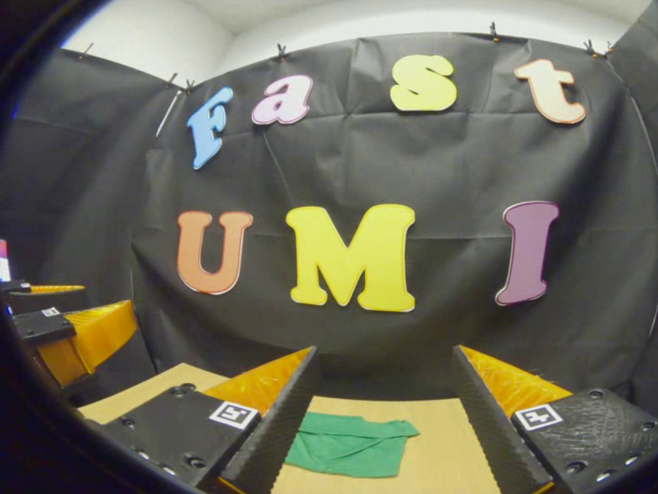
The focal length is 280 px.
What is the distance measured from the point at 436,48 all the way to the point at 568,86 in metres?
0.500

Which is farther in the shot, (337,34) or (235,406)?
(337,34)

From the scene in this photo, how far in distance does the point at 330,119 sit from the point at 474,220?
555 mm

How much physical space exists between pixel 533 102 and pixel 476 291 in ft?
2.232

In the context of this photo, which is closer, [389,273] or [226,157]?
[389,273]

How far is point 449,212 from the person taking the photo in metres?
0.625

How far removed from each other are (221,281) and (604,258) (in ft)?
3.837

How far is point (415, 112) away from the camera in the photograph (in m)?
0.679

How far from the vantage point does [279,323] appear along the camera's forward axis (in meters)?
0.760

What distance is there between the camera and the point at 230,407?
0.076m

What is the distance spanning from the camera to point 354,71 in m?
0.736

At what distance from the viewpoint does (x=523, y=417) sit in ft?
0.174

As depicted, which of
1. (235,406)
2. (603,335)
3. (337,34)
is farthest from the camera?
(337,34)

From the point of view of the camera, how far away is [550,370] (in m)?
0.510

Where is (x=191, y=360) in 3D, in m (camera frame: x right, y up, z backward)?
(-0.563, -0.496, -0.866)

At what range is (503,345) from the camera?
1.923 ft

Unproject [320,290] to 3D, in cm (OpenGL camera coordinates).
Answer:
(-2.7, -13.3, -72.8)
